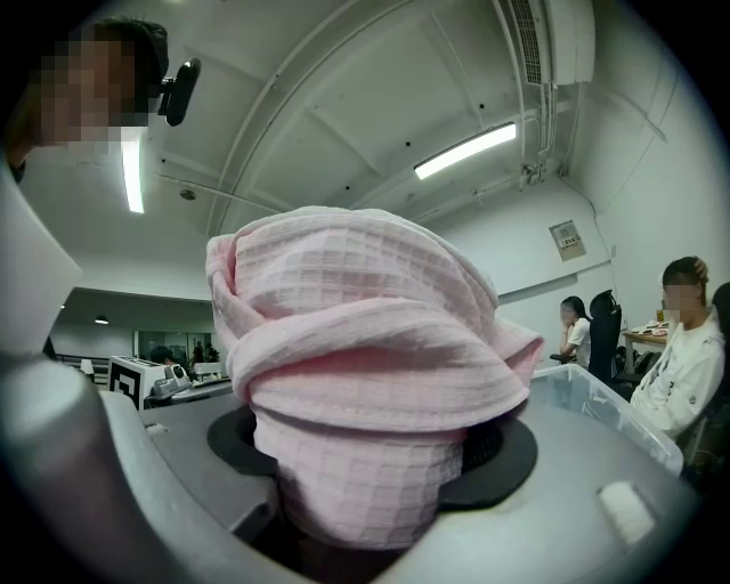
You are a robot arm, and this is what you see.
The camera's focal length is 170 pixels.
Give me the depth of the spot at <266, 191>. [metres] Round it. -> 2.1 m
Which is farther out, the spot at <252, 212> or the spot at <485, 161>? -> the spot at <252, 212>
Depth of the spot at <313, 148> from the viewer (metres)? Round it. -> 1.7 m
